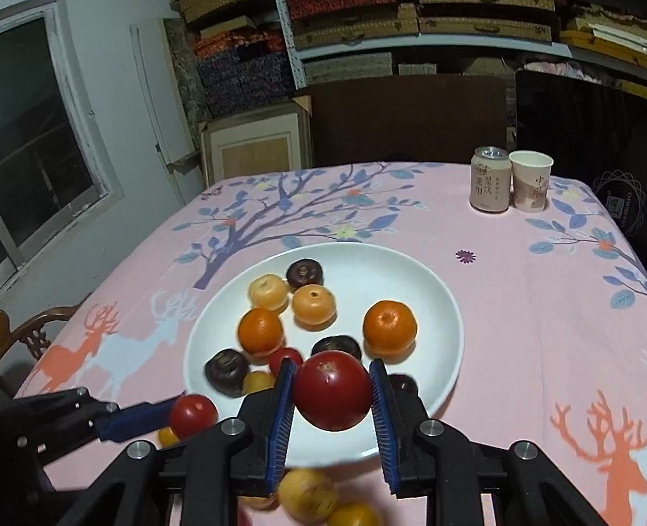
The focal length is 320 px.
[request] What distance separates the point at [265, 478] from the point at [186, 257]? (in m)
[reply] 0.48 m
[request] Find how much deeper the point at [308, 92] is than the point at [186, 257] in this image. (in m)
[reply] 0.77 m
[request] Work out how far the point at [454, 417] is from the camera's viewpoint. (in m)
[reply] 0.21 m
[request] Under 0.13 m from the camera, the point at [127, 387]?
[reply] No
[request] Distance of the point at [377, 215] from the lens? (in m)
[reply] 0.48 m
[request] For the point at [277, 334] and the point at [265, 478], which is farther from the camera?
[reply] The point at [277, 334]
